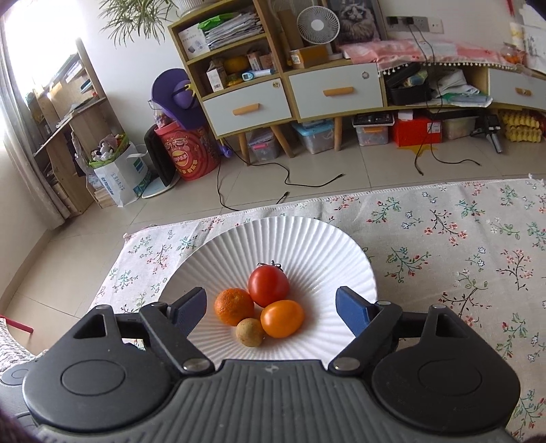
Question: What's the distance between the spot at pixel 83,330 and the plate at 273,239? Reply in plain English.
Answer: Straight-line distance, the spot at pixel 83,330 to the plate at 273,239: 22.2 centimeters.

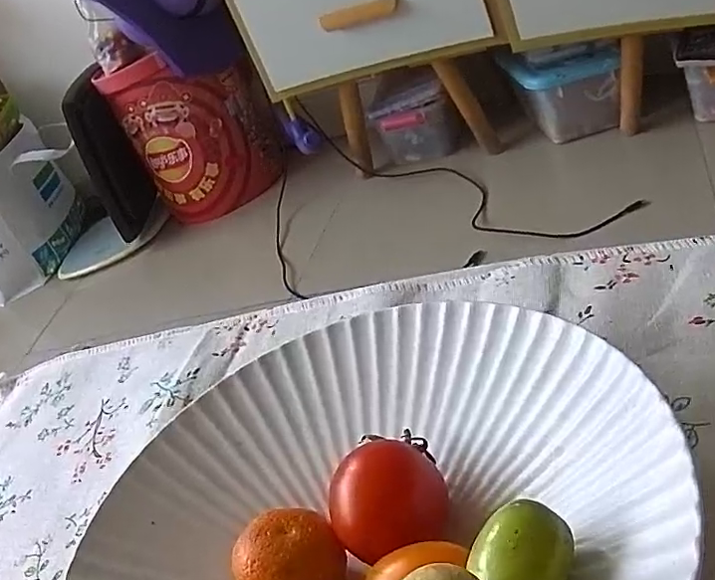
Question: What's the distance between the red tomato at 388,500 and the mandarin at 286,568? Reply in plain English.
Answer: Straight-line distance, the red tomato at 388,500 to the mandarin at 286,568: 3.8 centimeters.

